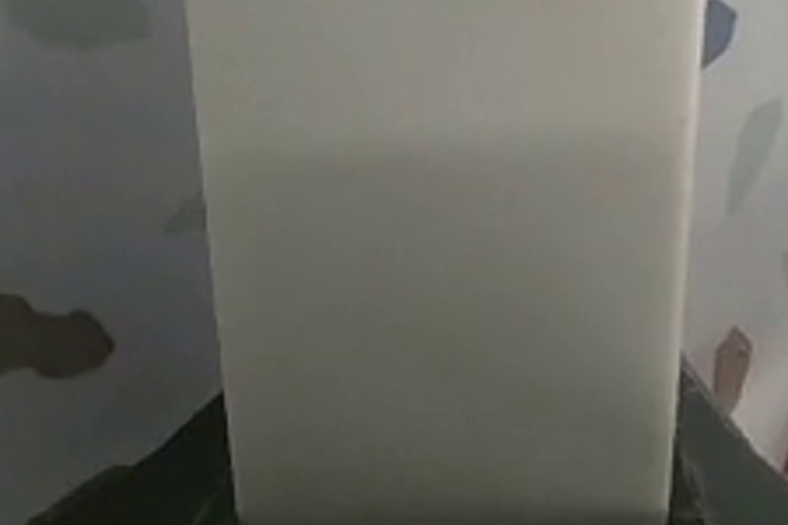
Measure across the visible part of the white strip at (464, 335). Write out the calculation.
True size: about 3.0 cm
Opposite edges: (222, 335), (677, 335)
Size in the image = 677 - 222 = 455 px
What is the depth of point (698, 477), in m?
0.10
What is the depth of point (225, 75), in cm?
8.3
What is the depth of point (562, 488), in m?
0.10
